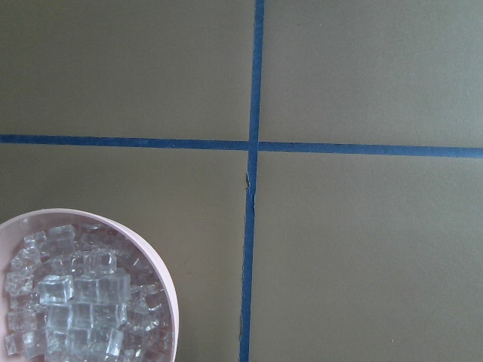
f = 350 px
[request] distance from camera to the ice at pixel (56, 289)? Tell me briefly.
[reply] 33 centimetres.
[request] Not the length, the width: how wide is the ice at pixel (56, 289)? Tell me briefly.
[reply] Probably around 3 centimetres.
